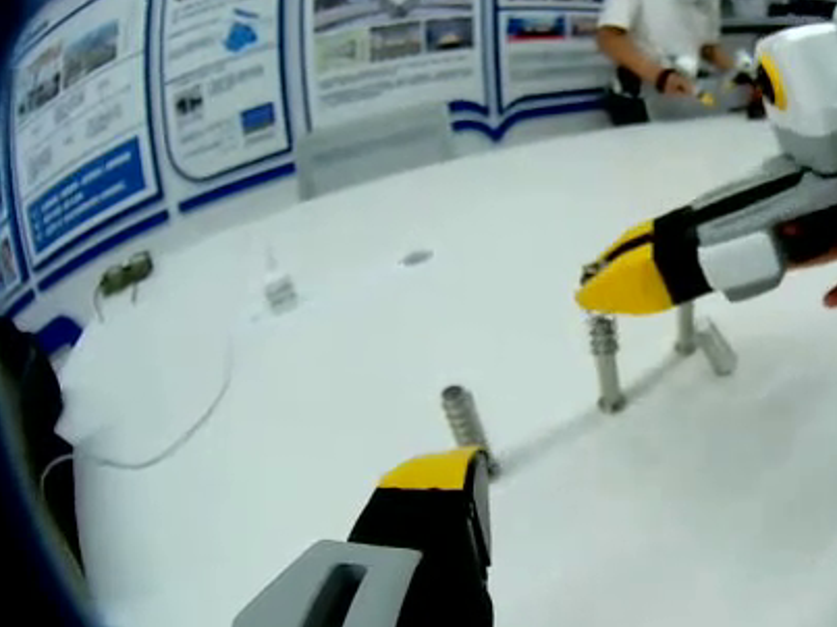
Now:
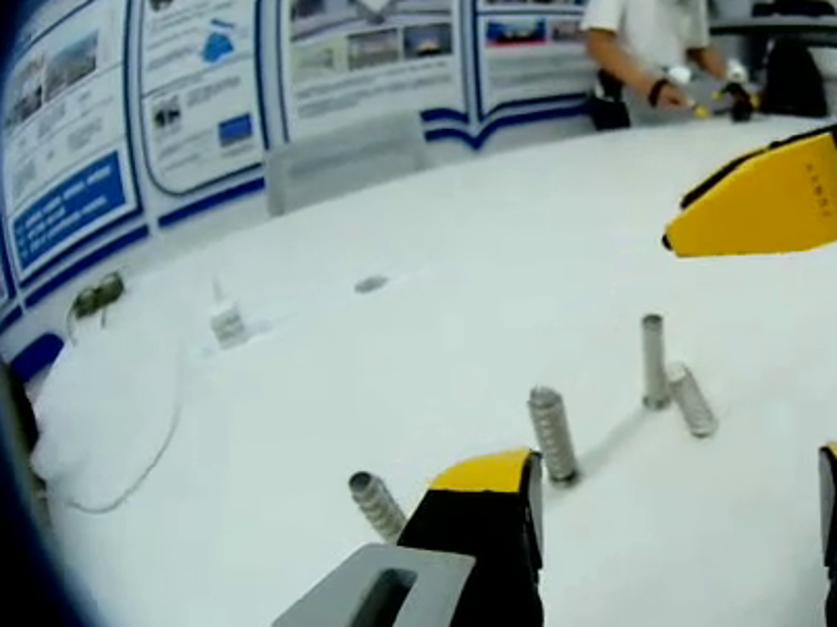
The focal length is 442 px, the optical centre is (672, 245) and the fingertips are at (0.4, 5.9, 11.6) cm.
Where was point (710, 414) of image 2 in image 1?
[732, 354]
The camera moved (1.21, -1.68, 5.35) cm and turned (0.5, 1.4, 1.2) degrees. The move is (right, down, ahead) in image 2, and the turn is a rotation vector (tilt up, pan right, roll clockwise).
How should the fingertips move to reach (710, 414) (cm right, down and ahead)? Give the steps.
Match in image 1: (732, 354)
Lens distortion: too large to triangulate
Depth by eye: about 22.8 cm
Right of the camera: about 2.1 cm
Down from the camera: about 9.2 cm
Offset = (right, down, depth) - fingertips = (2.1, 9.2, 22.8) - (0.4, 5.9, 11.6) = (1.7, 3.3, 11.2) cm
Between the fingers? no
